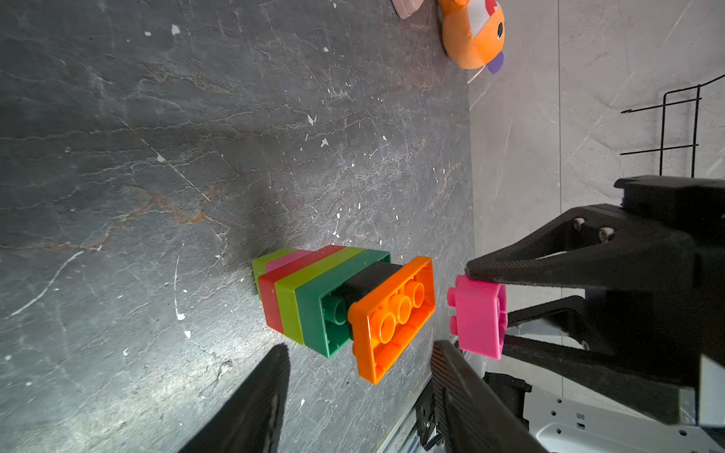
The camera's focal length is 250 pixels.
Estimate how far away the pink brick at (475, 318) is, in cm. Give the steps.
True span: about 3.6 cm
Edge pixels: (468, 352), (484, 282)
Span in the image = sqrt((484 - 468)^2 + (352 - 282)^2) = 72 px
Distance from the camera = focal length * true span / span in the image = 250 * 3.6 / 72 = 12.5 cm
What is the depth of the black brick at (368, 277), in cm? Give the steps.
True span: about 3.1 cm
Edge pixels: (344, 298), (388, 262)
Span in the image = sqrt((388 - 344)^2 + (298 - 262)^2) = 57 px
Distance from the camera = focal length * true span / span in the image = 250 * 3.1 / 57 = 13.6 cm
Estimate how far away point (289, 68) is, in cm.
22.8
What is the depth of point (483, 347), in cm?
12.5
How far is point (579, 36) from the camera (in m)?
0.540
